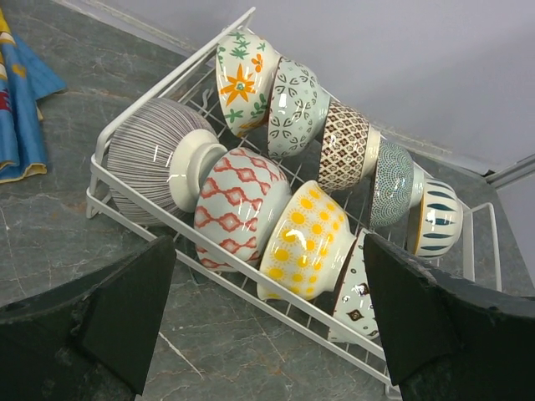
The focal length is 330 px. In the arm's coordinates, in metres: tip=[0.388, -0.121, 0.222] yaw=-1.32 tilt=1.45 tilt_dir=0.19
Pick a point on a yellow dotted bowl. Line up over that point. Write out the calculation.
Yellow dotted bowl: pixel (311, 241)
Where the gripper would land: (163, 324)
Offset right in the picture ≈ 0.075 m
Offset up in the picture ≈ 0.045 m
Picture right, in the arm's axes = (cos(yaw), sin(yaw)) = (cos(-1.32), sin(-1.32)) = (0.248, -0.969)
Picture up, in the arm's axes = (-sin(yaw), cos(yaw)) = (0.969, 0.248)
Move = offset right × picture right + offset up × picture up = 0.075 × (0.248, -0.969) + 0.045 × (0.969, 0.248) = (0.062, -0.062) m
Goal = tip + move = (0.388, -0.121) + (0.062, -0.062) = (0.450, -0.183) m
Distance to move = √(0.062² + (-0.062)²) = 0.088 m
Already lined up (within 0.02 m)? 0.088 ≥ 0.02, so no
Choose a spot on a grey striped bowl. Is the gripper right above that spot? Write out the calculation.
Grey striped bowl: pixel (144, 144)
Where the gripper would land: (163, 324)
Offset right in the picture ≈ -0.059 m
Offset up in the picture ≈ 0.096 m
Picture right, in the arm's axes = (cos(yaw), sin(yaw)) = (cos(-1.32), sin(-1.32)) = (0.248, -0.969)
Picture up, in the arm's axes = (-sin(yaw), cos(yaw)) = (0.969, 0.248)
Move = offset right × picture right + offset up × picture up = -0.059 × (0.248, -0.969) + 0.096 × (0.969, 0.248) = (0.078, 0.081) m
Goal = tip + move = (0.388, -0.121) + (0.078, 0.081) = (0.466, -0.040) m
Distance to move = √(0.078² + 0.081²) = 0.112 m
Lined up (within 0.02 m)? 0.112 ≥ 0.02, so no
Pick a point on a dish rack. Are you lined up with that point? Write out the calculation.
Dish rack: pixel (196, 93)
Where the gripper would land: (163, 324)
Offset right in the picture ≈ -0.009 m (as if seen from straight overhead; perspective puts the point's pixel right of the landing spot)
Offset up in the picture ≈ 0.298 m
Picture right, in the arm's axes = (cos(yaw), sin(yaw)) = (cos(-1.32), sin(-1.32)) = (0.248, -0.969)
Picture up, in the arm's axes = (-sin(yaw), cos(yaw)) = (0.969, 0.248)
Move = offset right × picture right + offset up × picture up = -0.009 × (0.248, -0.969) + 0.298 × (0.969, 0.248) = (0.287, 0.083) m
Goal = tip + move = (0.388, -0.121) + (0.287, 0.083) = (0.675, -0.038) m
Distance to move = √(0.287² + 0.083²) = 0.299 m
Lined up (within 0.02 m)? 0.299 ≥ 0.02, so no
